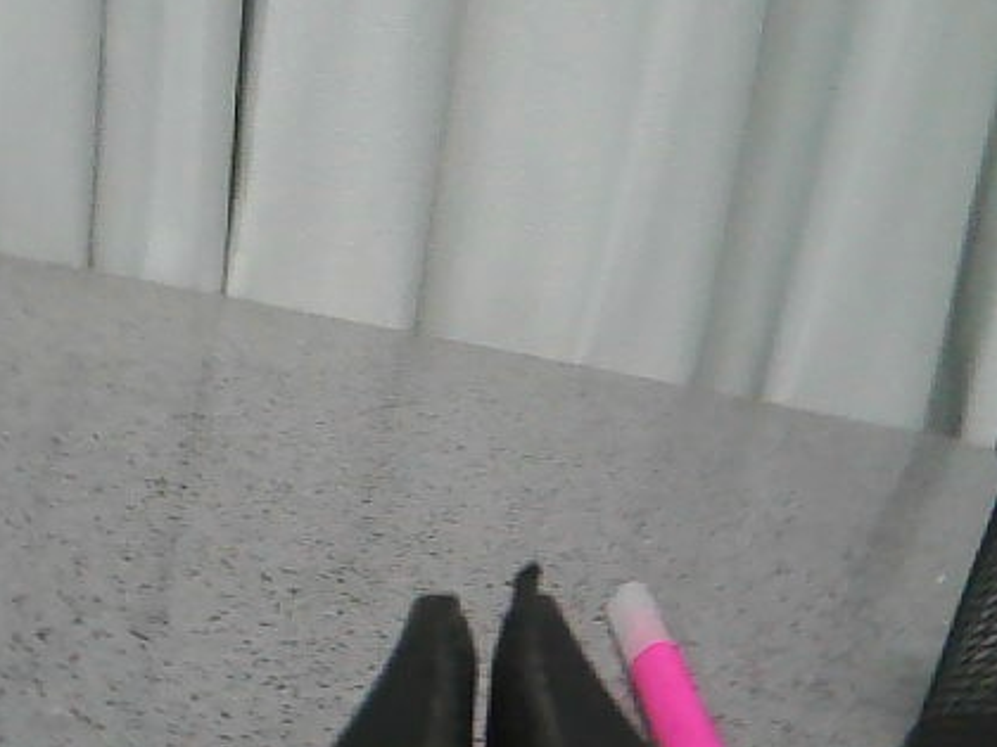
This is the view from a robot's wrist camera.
> Fingertips to the magenta pen located at (x=684, y=736), what's the distance?
1: 20 cm 2: 37 cm
1
